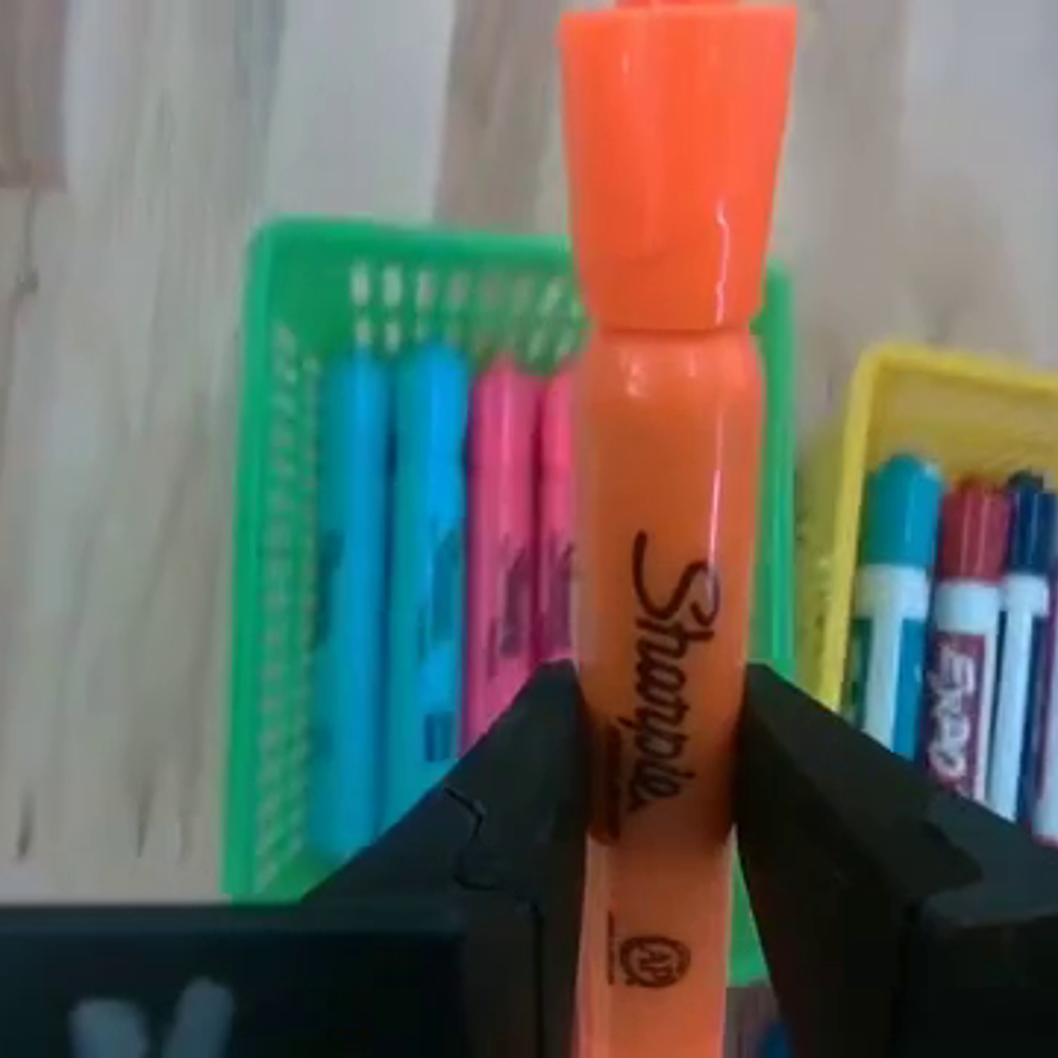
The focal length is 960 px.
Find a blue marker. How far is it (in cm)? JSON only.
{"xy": [433, 371], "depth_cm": 22.7}
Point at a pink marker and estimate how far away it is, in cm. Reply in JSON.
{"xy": [498, 645], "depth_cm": 22.9}
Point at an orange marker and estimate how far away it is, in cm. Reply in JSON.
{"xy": [674, 69], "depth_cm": 7.4}
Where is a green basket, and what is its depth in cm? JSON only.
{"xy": [368, 283], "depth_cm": 20.8}
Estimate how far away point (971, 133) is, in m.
0.279
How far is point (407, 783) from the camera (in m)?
0.220
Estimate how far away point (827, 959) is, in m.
0.074
